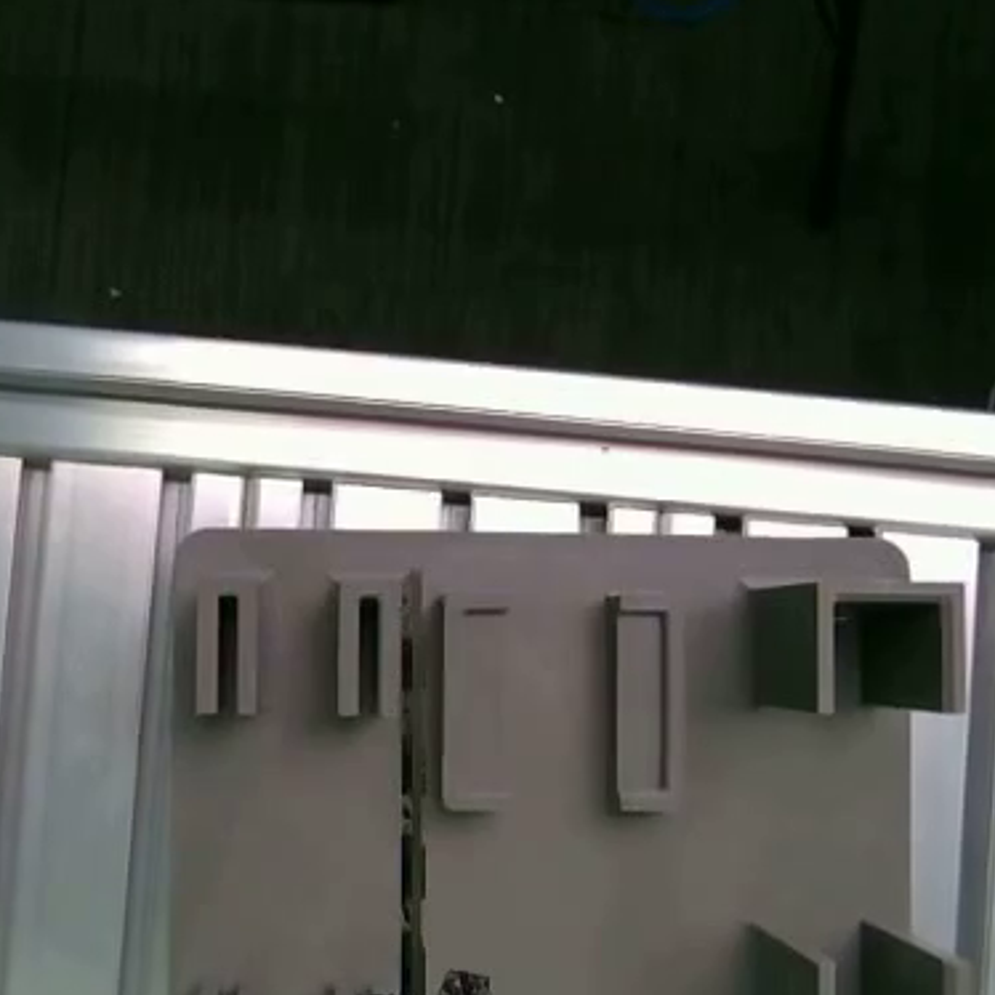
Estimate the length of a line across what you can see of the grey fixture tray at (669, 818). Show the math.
Real span ≈ 20.5 cm
Edges: (170, 850), (907, 863)
Apparent span = √((907 − 170)² + (863 − 850)²) = 737 px
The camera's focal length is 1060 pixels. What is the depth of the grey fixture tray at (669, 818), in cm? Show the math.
Depth = focal length × real span / apparent span = 1060 × 20.5 / 737 = 29.5 cm
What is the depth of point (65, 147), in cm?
109.4
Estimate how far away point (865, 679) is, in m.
0.29
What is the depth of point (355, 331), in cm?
110.0
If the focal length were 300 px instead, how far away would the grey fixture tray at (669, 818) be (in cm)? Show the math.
Depth = focal length × real span / apparent span = 300 × 20.5 / 737 = 8.3 cm
